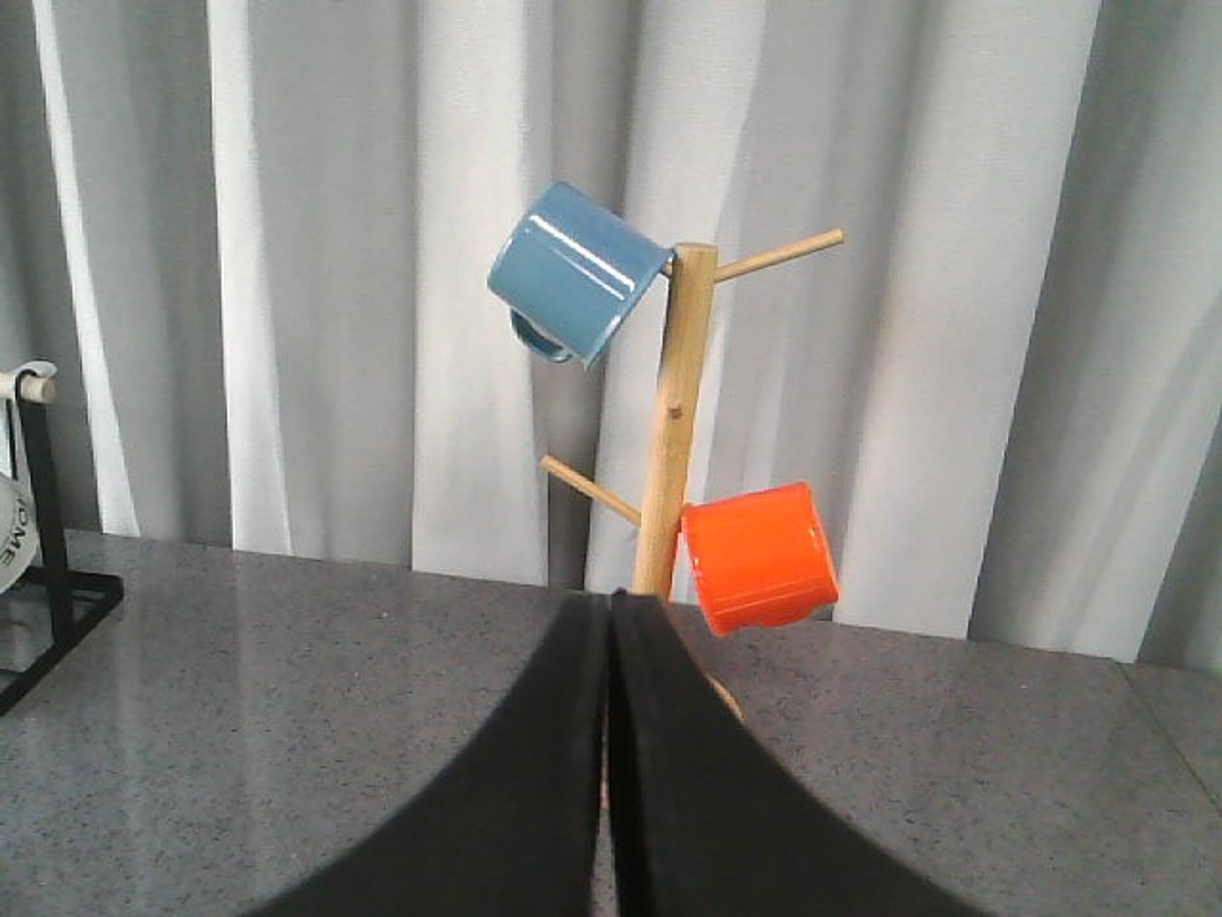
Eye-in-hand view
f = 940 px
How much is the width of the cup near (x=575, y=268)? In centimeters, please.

6.7 cm

